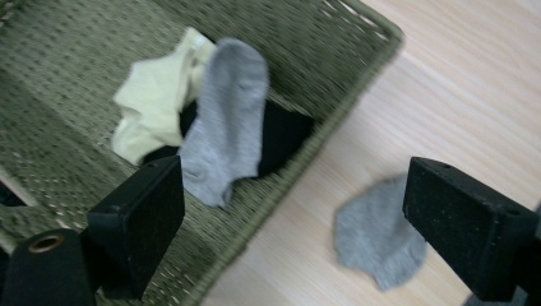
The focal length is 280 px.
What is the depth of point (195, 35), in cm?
28.3
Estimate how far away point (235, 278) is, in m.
0.277
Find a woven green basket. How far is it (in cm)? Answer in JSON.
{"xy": [74, 41], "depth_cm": 31.3}
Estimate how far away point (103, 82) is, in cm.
30.5
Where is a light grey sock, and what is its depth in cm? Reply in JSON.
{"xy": [220, 149], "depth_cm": 24.8}
